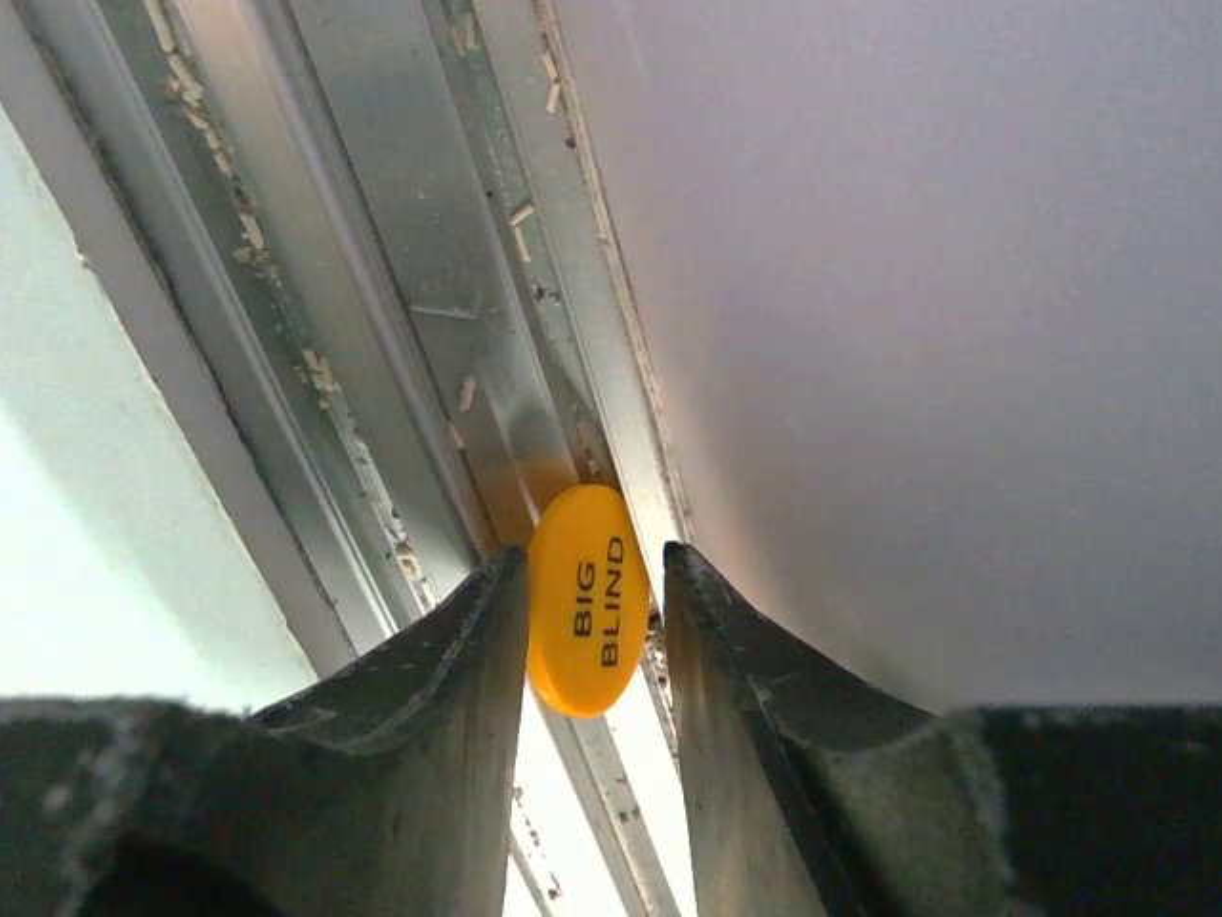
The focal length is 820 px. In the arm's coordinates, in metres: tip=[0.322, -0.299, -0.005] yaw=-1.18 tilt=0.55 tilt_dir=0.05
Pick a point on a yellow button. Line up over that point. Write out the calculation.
Yellow button: at (589, 577)
Where the gripper would land: (578, 516)
Offset right in the image ≈ 0.000 m
Offset up in the image ≈ -0.010 m
Image right, in the arm's axes = (cos(yaw), sin(yaw)) = (cos(-1.18), sin(-1.18)) = (0.381, -0.925)
Image up, in the arm's axes = (-sin(yaw), cos(yaw)) = (0.925, 0.381)
Move = offset right × image right + offset up × image up = 0.000 × (0.381, -0.925) + (-0.010) × (0.925, 0.381) = (-0.009, -0.004) m
New position = tip + move = (0.322, -0.299) + (-0.009, -0.004) = (0.313, -0.303) m
Distance to move = √((-0.009)² + (-0.004)²) = 0.010 m
Lined up before the move (within 0.02 m)? 0.010 < 0.02, so yes
